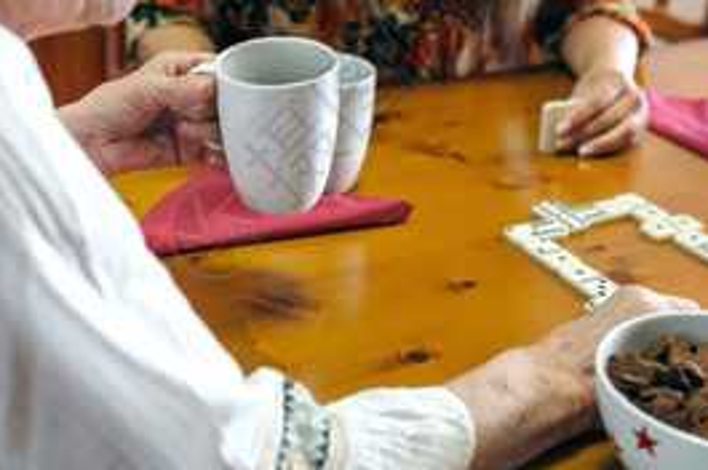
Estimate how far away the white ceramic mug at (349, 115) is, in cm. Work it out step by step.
Edge pixels: (356, 55), (343, 194)
Actual span ~ 14.6 cm
Span in pixels = sqrt((356 - 343)**2 + (194 - 55)**2) = 140 px
Focal length ~ 1080 px
Depth = focal length * actual span / span in pixels = 1080 * 14.6 / 140 = 112.6 cm
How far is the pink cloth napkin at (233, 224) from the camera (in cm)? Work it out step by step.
Edge pixels: (144, 239), (411, 204)
Actual span ~ 28.5 cm
Span in pixels = sqrt((411 - 144)**2 + (239 - 204)**2) = 269 px
Depth = focal length * actual span / span in pixels = 1080 * 28.5 / 269 = 114.4 cm
